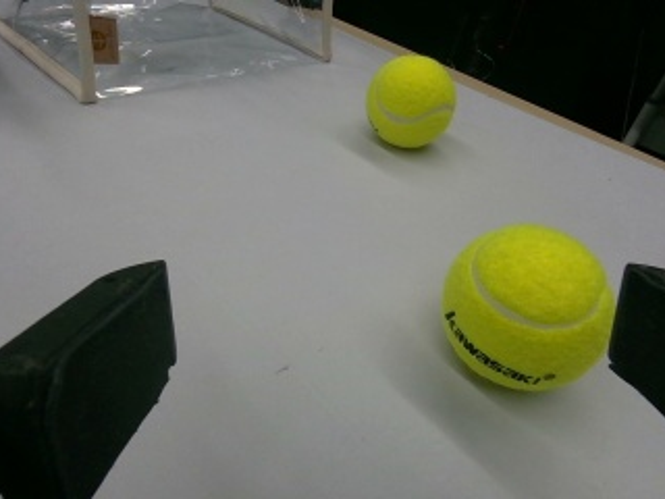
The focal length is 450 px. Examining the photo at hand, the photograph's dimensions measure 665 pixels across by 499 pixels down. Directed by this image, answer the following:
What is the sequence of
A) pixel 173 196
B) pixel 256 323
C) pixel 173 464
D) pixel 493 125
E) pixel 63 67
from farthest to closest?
1. pixel 493 125
2. pixel 63 67
3. pixel 173 196
4. pixel 256 323
5. pixel 173 464

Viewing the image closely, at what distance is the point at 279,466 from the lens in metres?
0.15

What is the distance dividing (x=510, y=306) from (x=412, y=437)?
0.06 meters

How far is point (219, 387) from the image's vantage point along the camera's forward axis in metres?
0.17

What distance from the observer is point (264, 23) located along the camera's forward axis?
533 mm

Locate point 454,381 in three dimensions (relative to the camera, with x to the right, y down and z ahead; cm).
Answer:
(5.2, 5.6, 19.0)

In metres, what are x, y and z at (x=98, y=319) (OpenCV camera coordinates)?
(-0.034, 0.010, 0.068)

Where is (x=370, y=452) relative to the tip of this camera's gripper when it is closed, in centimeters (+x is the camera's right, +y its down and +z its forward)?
(0.0, 6.7, 5.1)

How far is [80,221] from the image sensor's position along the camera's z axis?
23.8 centimetres

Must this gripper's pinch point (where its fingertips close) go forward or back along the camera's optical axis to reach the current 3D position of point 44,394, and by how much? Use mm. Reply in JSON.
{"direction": "back", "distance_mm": 57}

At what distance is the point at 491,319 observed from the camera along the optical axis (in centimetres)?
16.0

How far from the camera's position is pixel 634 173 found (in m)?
0.37

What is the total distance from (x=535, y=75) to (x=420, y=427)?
69.63 inches

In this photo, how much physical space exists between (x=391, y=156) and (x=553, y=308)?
20.7 centimetres

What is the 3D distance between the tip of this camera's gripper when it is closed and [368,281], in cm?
11.9

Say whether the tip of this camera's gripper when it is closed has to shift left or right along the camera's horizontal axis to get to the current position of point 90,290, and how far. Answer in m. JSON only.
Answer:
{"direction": "left", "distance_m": 0.055}

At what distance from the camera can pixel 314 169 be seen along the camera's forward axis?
12.11 inches

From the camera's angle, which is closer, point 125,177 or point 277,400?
point 277,400

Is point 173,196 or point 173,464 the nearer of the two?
point 173,464

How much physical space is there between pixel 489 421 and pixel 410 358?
40 mm

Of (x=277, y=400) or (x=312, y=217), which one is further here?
(x=312, y=217)

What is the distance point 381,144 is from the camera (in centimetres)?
34.7

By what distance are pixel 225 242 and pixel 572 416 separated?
182 mm

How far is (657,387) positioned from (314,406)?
122 millimetres

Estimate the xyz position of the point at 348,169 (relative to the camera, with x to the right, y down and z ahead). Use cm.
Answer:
(1.1, -5.5, 31.3)

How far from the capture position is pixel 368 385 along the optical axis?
184mm

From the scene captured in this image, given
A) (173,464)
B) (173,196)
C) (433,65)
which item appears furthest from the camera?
(433,65)
